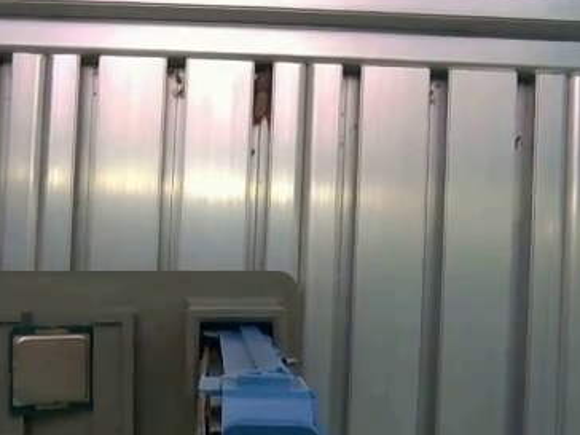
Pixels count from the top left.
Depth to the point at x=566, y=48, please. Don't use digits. Thirty-one centimetres.
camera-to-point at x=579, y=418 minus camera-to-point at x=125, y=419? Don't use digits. Four centimetres.
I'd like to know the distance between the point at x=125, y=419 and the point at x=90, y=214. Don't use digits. Nine centimetres.
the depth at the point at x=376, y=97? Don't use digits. Thirty centimetres.
